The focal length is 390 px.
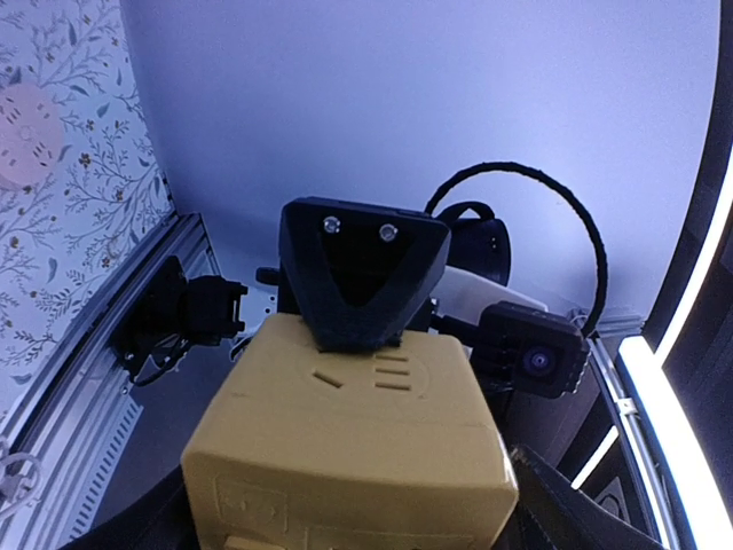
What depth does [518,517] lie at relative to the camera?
0.259ft

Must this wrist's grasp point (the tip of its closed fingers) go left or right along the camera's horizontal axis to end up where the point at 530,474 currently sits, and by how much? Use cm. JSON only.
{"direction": "right", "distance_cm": 3.8}

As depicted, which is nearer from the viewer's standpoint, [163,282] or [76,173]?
[76,173]

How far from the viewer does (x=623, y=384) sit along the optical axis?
1.809 feet

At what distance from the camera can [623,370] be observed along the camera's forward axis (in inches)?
21.68

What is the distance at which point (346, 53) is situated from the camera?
1.615 ft

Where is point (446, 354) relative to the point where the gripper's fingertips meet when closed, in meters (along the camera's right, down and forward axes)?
(0.021, -0.030, 0.007)

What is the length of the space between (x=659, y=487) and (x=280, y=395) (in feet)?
1.940

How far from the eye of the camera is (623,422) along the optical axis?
49.1 cm

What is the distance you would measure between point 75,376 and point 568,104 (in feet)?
2.468

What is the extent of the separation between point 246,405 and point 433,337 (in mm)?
58

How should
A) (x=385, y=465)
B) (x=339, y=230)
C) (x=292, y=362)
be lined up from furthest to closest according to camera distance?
(x=339, y=230)
(x=292, y=362)
(x=385, y=465)

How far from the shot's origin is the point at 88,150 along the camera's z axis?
37.8 cm

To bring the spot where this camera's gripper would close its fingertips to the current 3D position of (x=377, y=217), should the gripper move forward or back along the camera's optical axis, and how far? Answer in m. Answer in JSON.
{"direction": "forward", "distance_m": 0.054}

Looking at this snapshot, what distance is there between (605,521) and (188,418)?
0.654 m

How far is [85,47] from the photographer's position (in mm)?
341

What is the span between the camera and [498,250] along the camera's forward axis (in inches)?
9.51

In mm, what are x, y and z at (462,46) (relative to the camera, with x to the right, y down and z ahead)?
(138, -310, 474)

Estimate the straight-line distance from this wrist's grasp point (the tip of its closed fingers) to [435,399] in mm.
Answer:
32

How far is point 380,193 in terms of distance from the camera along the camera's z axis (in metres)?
0.615

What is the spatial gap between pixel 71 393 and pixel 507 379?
0.436 metres

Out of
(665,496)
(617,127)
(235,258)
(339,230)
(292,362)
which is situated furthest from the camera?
(235,258)

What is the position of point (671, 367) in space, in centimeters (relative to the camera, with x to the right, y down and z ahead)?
(199.8, 63.8, 193.7)

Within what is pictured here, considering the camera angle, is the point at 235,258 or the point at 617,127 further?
the point at 235,258

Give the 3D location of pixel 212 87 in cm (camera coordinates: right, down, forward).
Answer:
(-23.0, -27.6, 52.3)

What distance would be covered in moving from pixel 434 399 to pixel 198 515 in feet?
0.178

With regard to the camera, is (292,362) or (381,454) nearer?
(381,454)
